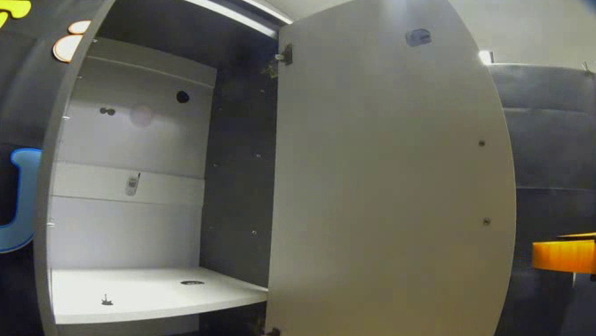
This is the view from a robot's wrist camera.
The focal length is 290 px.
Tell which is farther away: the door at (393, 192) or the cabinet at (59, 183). cabinet
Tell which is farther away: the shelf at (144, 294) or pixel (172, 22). pixel (172, 22)
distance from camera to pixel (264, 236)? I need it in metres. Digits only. 0.487
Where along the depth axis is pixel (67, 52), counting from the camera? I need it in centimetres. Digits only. 57.5
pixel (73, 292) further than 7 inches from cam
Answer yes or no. yes
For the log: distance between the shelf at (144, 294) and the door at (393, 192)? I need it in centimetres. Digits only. 38.7
